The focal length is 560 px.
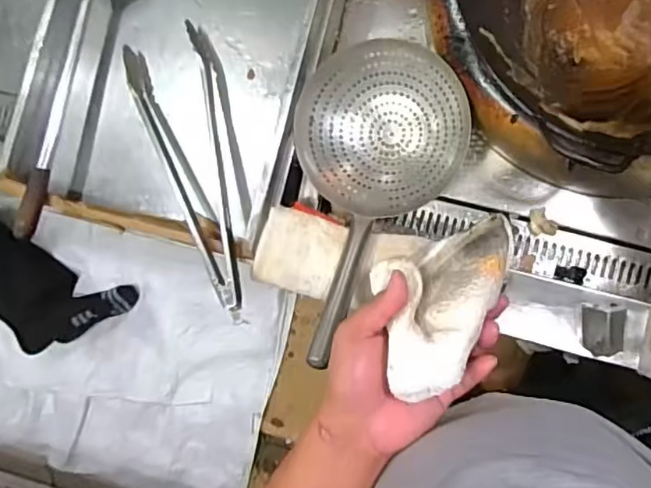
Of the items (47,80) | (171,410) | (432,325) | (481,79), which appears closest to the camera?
(432,325)

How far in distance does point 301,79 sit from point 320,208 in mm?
181

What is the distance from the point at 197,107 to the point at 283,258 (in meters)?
0.256

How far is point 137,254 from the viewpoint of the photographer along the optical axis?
1.756 m

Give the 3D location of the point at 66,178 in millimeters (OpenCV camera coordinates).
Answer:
(-352, -96, 853)

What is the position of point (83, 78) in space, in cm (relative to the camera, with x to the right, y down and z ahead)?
(-33.5, -23.9, 84.9)

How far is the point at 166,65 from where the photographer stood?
82.7 centimetres

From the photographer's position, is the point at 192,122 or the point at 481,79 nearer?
the point at 481,79

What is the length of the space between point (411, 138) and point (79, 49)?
1.583 ft

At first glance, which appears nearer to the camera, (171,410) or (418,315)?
(418,315)

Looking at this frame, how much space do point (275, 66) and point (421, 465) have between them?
1.847ft

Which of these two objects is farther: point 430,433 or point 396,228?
point 396,228

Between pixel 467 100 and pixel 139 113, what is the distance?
1.484 ft

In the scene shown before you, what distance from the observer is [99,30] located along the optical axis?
83.7cm

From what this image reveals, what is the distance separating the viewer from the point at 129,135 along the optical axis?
834 millimetres

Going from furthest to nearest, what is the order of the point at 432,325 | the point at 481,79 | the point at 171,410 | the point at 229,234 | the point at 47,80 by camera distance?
the point at 171,410
the point at 47,80
the point at 229,234
the point at 481,79
the point at 432,325

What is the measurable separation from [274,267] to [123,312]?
3.431 ft

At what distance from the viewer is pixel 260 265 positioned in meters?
0.766

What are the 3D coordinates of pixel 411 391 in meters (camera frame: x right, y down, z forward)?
(0.066, 0.110, 0.429)

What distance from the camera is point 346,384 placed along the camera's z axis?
462 millimetres

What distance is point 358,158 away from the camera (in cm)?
79.6

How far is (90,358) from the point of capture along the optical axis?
1683mm

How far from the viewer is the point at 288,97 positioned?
0.765 m
